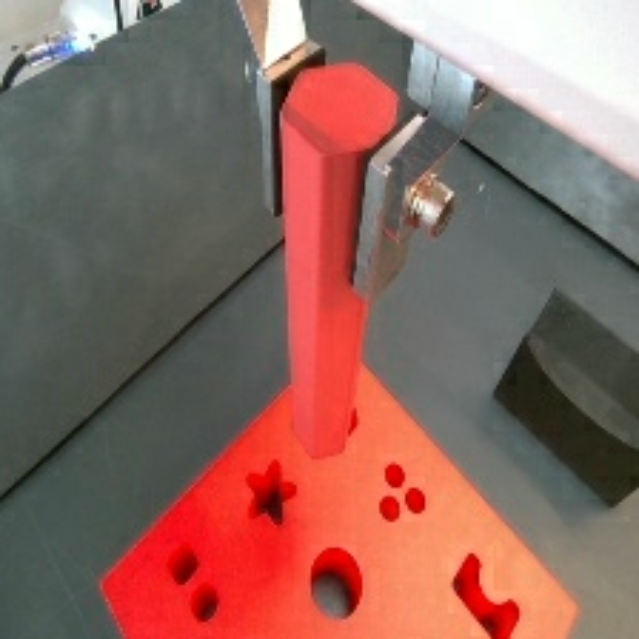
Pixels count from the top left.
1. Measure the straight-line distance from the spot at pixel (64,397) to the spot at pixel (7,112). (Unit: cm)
That's roughly 17.3 centimeters.
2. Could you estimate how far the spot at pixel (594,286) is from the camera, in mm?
It's roughly 502 millimeters from the lens.
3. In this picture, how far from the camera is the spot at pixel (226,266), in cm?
Maybe 46.2 centimeters.
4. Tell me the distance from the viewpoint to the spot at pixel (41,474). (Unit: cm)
I'd say 36.4 centimeters.
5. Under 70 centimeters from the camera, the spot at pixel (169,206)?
yep
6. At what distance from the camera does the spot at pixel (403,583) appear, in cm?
Approximately 29.9 centimeters.
